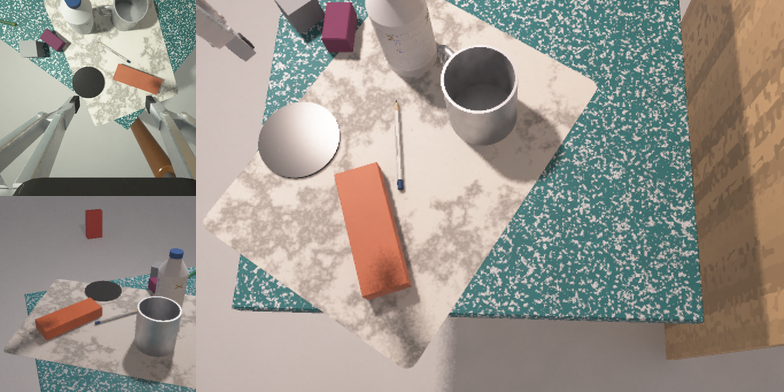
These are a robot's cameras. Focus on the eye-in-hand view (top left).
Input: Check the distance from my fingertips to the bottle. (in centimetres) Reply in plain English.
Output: The Euclidean distance from the gripper fingertips to the bottle is 21.5 centimeters.
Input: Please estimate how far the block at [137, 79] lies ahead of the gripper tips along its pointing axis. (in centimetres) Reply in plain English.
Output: Ignoring sideways offset, the block at [137, 79] is ahead of the fingertips along the gripper's pointing direction by 26.6 centimeters.
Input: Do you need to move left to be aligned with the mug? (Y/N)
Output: N
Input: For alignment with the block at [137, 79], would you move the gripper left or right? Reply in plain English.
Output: With the gripper as reference, the block at [137, 79] sits to the right.
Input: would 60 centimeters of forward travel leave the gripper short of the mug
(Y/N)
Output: N
